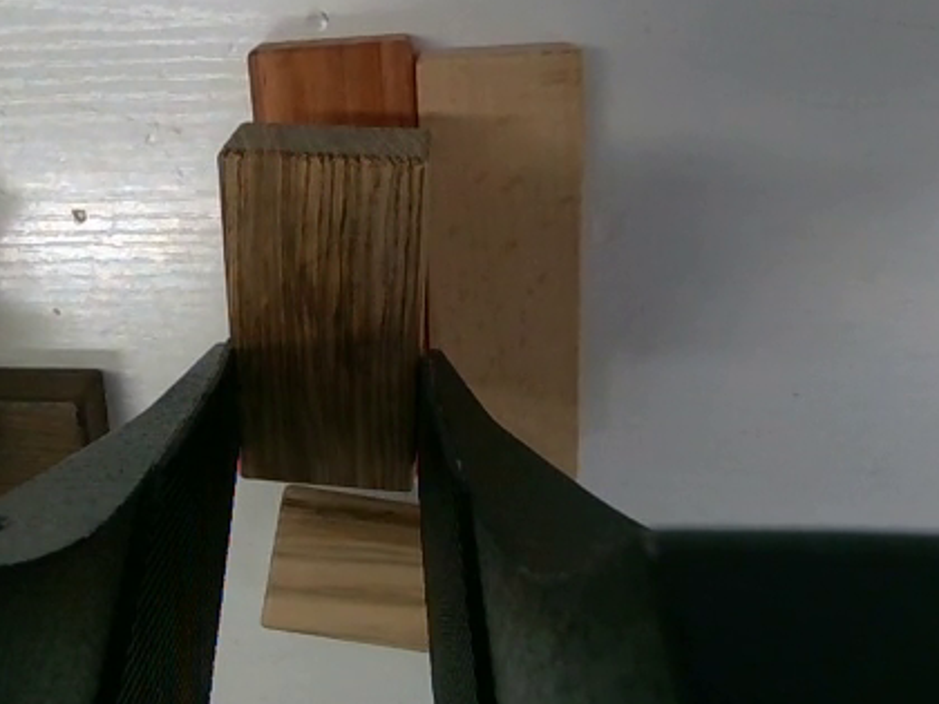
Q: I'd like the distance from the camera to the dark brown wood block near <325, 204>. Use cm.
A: 12.3 cm
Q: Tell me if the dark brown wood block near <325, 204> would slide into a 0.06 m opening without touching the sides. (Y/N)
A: Y
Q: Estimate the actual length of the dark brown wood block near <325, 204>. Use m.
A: 0.058 m
